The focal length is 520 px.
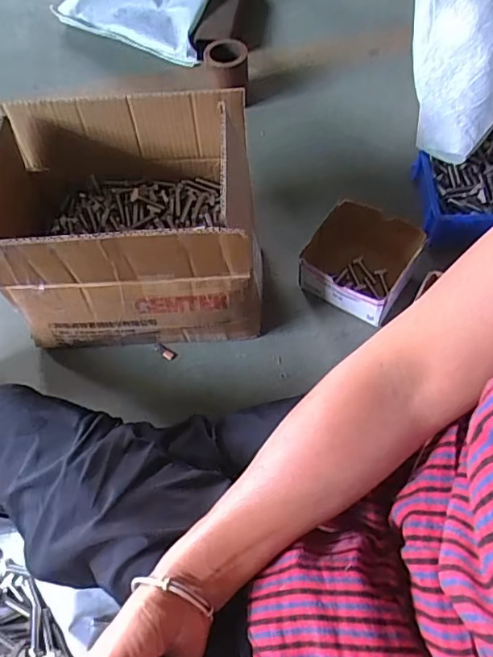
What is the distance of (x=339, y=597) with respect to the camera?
0.344 m

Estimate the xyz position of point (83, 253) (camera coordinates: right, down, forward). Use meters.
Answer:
(-0.187, -0.086, 0.600)

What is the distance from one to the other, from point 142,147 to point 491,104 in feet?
1.717

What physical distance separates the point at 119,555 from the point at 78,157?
58.6 cm

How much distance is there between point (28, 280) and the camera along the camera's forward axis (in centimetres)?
66.7

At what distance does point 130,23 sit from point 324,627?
117.9 centimetres

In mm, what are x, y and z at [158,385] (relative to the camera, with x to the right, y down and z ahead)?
(-133, 85, 788)

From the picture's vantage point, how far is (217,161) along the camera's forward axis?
2.579 feet

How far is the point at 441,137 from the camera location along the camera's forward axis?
816 millimetres

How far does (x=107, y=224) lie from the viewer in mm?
781

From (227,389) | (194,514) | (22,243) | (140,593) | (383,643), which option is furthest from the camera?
(227,389)

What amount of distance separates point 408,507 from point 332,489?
54 millimetres

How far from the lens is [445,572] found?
0.887 feet

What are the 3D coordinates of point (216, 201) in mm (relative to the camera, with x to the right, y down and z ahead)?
(-47, -199, 820)

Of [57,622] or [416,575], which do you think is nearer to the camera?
[416,575]

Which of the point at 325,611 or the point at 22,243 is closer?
the point at 325,611

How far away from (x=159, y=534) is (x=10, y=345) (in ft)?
1.853

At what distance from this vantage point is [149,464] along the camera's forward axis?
0.468 metres

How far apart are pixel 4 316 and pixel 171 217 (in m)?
0.336

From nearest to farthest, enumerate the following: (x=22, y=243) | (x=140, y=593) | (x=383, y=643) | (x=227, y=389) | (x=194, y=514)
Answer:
1. (x=383, y=643)
2. (x=140, y=593)
3. (x=194, y=514)
4. (x=22, y=243)
5. (x=227, y=389)

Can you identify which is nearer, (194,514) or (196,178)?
(194,514)

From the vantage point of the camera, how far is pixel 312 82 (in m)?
1.093

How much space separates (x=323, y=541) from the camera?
1.292 feet
